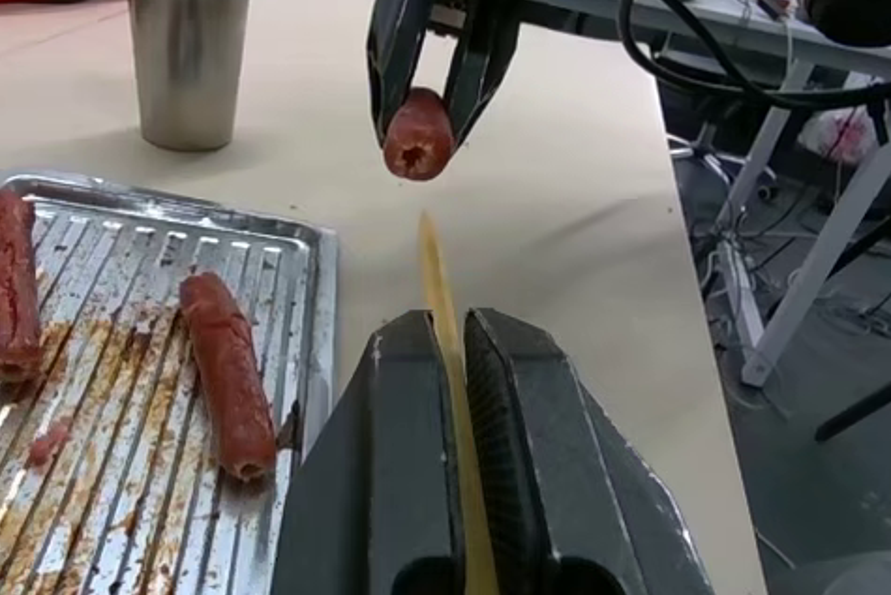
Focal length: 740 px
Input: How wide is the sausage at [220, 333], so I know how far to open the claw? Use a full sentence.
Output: A gripper closing on the sausage at [220, 333] needs an opening of about 17 millimeters.
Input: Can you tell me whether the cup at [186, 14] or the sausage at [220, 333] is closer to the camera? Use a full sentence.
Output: Comparing the cup at [186, 14] with the sausage at [220, 333], the nearer to the camera is the sausage.
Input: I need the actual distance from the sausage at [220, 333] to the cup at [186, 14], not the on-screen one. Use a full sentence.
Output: The 3D distance between the sausage at [220, 333] and the cup at [186, 14] comes to 194 millimeters.
